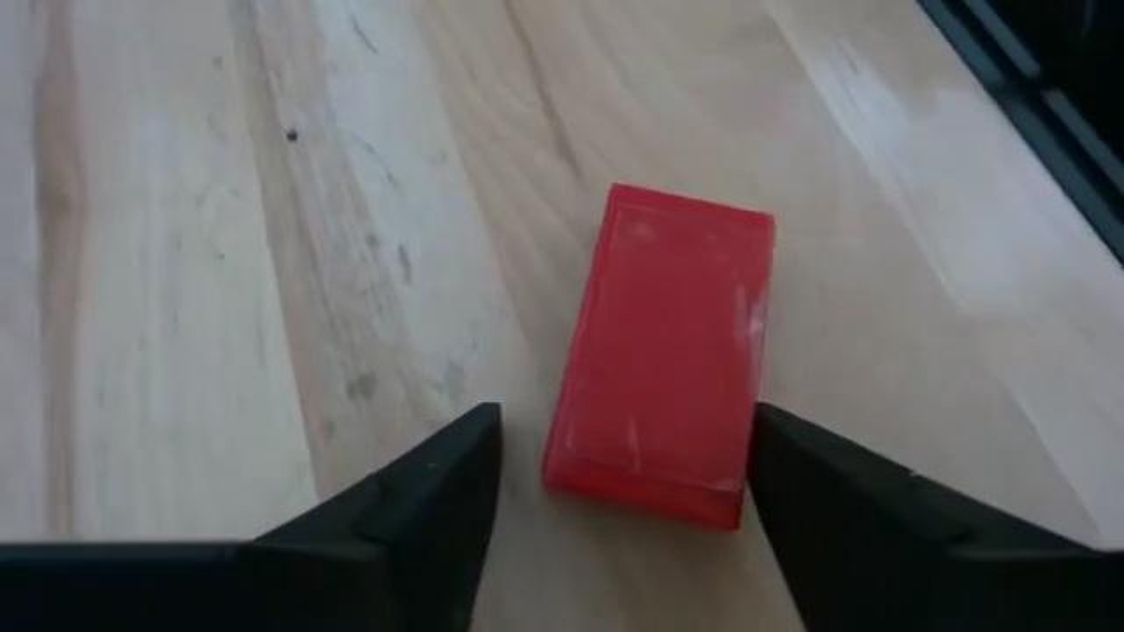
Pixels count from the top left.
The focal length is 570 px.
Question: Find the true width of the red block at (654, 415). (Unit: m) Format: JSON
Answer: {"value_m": 0.032}

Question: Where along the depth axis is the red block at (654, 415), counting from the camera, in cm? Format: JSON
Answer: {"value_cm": 9.5}

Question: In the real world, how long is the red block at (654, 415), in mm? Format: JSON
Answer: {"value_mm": 58}

